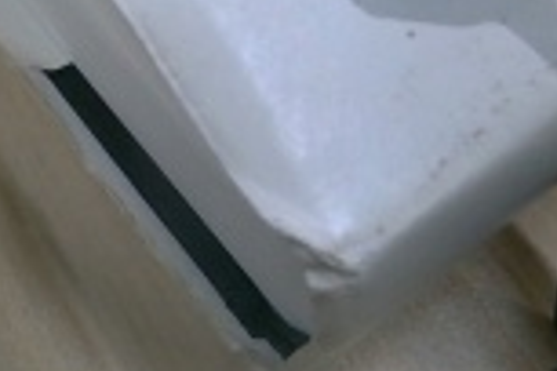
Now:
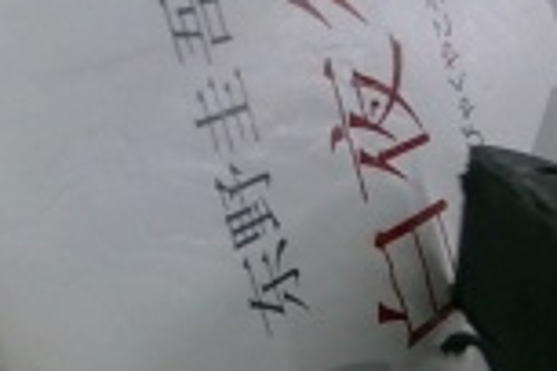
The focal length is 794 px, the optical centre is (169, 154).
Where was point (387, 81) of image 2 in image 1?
out of view
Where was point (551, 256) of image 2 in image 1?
on the gripper
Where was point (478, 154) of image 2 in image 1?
on the gripper
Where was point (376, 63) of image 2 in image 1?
out of view
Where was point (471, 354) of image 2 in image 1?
on the gripper
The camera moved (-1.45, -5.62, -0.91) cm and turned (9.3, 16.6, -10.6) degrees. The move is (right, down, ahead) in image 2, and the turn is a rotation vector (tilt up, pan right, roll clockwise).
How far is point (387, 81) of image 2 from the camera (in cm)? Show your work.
In image 1: out of view, so can't triangulate
Depth ~ 9.2 cm
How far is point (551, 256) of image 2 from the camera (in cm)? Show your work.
In image 1: it moves with the camera, so can't triangulate
Depth ~ 7.5 cm
